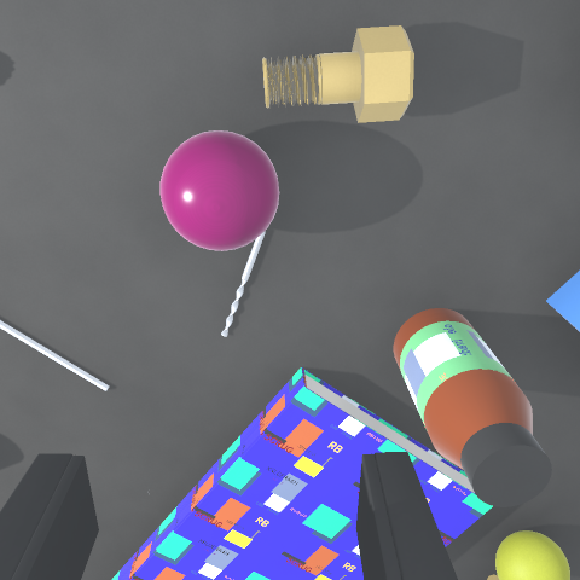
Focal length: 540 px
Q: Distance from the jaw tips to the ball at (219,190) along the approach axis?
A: 0.125 metres
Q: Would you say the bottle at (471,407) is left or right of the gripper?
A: right
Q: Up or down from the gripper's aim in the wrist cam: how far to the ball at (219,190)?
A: up by 0.024 metres
